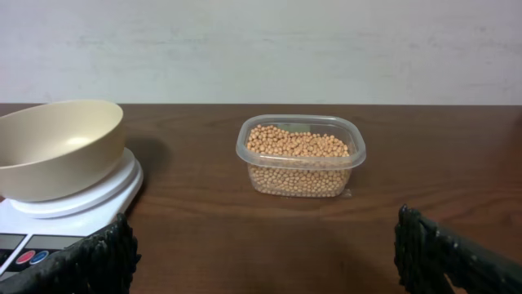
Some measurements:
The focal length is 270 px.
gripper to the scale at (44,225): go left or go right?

left

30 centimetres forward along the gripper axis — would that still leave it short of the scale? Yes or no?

no

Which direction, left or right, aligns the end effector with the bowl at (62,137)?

left

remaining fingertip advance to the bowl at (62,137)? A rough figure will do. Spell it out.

twenty-eight centimetres

